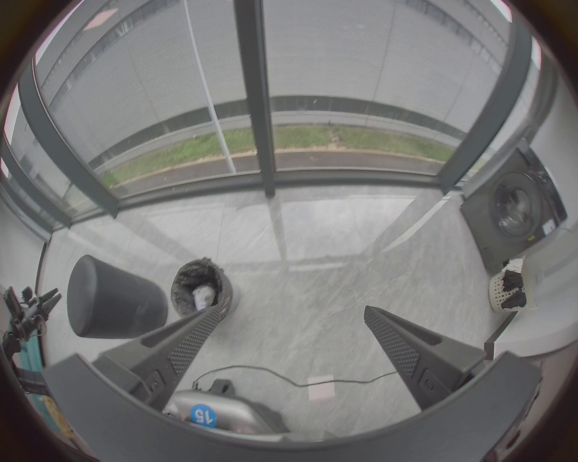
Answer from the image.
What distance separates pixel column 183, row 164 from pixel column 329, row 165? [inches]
It's about 36 in.

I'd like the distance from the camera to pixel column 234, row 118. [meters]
Somewhere near 0.62 m.

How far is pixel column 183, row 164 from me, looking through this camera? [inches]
About 32 in from the camera.

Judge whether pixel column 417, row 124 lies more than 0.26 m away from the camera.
Yep

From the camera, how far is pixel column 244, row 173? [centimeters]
The depth is 96 cm.

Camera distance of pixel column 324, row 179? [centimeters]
97 cm or so.

